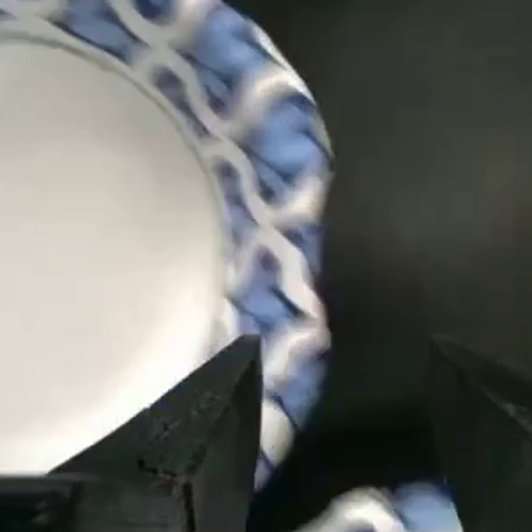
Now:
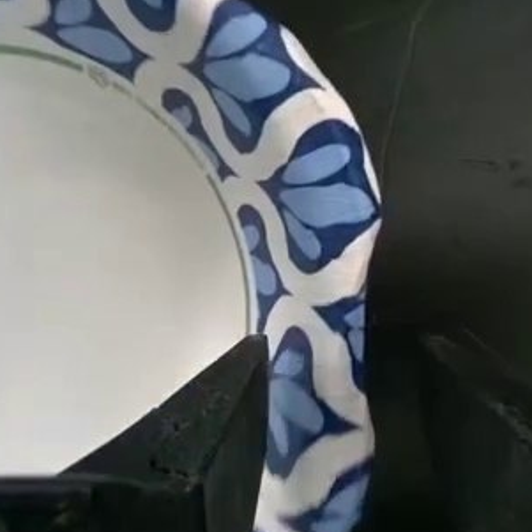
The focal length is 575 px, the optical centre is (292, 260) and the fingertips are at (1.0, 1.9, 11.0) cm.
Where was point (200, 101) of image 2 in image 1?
[187, 80]
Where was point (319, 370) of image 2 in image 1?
[286, 276]
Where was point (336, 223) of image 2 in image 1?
[298, 166]
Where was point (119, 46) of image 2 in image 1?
[122, 36]
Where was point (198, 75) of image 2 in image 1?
[188, 58]
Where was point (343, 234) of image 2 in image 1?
[303, 174]
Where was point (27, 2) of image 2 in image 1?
out of view
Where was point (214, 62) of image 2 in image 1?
[203, 49]
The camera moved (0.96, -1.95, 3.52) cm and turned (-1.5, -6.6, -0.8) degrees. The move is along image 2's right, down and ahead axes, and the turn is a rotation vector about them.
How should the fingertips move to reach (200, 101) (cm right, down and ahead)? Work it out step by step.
In image 1: (187, 80)
Lens distortion: small
Without the rotation = (187, 80) rotated by (1.5, 6.6, 0.8) degrees = (256, 65)
Disparity in x = 256 - 200 = 56 px
Pixels from centre = 256 - 292 = -36 px
Depth = (focal length * move right - pixels from centre * move ahead) / disparity = (575 * 0.96 - (-36) * 3.52) / 56 = (552 - (-126.72)) / 56 = 678.72 / 56 = 12.1 cm
Right of the camera = (x - centre x) * depth / focal length = (200 - 292) * 12.1 / 575 = -1.9 cm
Down from the camera = (y - centre y) * depth / focal length = (101 - 260) * 12.1 / 575 = -3.3 cm
Offset = (right, down, depth) - fingertips = (-1.9, -3.3, 12.1) - (1.0, 1.9, 11.0) = (-2.9, -5.2, 1.1) cm
Between the fingers? no
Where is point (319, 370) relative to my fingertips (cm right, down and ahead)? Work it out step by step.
In image 1: (286, 276)
Lens distortion: small
Without the rotation = (286, 276) rotated by (1.5, 6.6, 0.8) degrees = (352, 261)
Disparity in y = 261 - 370 = -109 px
Pixels from centre = 261 - 260 = 1 px
Depth = (focal length * move down - pixels from centre * move ahead) / disparity = (575 * (-1.95) - 1 * 3.52) / (-109) = (-1121.25 - 3.52) / (-109) = -1124.77 / (-109) = 10.3 cm
Right of the camera = (x - centre x) * depth / focal length = (319 - 292) * 10.3 / 575 = 0.5 cm
Down from the camera = (y - centre y) * depth / focal length = (370 - 260) * 10.3 / 575 = 2.0 cm
Offset = (right, down, depth) - fingertips = (0.5, 2.0, 10.3) - (1.0, 1.9, 11.0) = (-0.5, 0.1, -0.7) cm
Between the fingers? yes
